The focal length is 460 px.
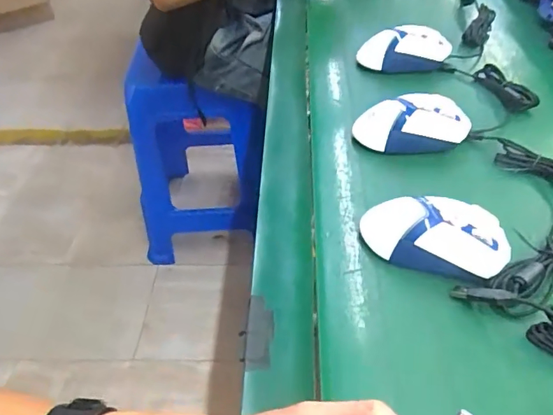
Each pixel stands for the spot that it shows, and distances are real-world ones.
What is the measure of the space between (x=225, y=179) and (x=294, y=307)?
1432 millimetres

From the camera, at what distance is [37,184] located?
1.87 metres

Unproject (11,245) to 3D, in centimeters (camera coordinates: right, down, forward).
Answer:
(-91.1, 13.0, 159.3)

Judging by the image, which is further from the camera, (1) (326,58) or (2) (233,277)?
(2) (233,277)

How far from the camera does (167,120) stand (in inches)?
47.98

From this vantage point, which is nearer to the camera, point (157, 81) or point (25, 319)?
point (157, 81)

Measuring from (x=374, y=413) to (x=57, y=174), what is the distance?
194.8 centimetres

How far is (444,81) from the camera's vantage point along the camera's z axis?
2.193 ft

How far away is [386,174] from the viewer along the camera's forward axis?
1.643 feet

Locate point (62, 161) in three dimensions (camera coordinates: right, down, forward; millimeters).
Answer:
(-894, -191, 1937)

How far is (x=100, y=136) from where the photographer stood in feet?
6.74

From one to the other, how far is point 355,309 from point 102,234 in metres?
1.41

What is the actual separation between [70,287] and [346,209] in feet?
4.24

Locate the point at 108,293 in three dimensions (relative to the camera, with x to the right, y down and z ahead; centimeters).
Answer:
(-52.6, 26.8, 145.0)

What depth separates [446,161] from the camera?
52.1 centimetres

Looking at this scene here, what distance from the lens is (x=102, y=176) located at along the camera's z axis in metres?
1.84

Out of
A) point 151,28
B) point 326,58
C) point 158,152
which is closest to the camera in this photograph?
point 326,58

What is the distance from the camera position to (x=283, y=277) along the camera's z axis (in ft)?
1.31

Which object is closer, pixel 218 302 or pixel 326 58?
pixel 326 58

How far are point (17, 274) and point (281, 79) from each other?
1.29 metres

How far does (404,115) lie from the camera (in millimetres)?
510

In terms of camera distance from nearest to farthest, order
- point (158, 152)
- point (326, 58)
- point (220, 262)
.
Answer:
point (326, 58), point (158, 152), point (220, 262)

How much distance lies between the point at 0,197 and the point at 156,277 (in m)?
0.88
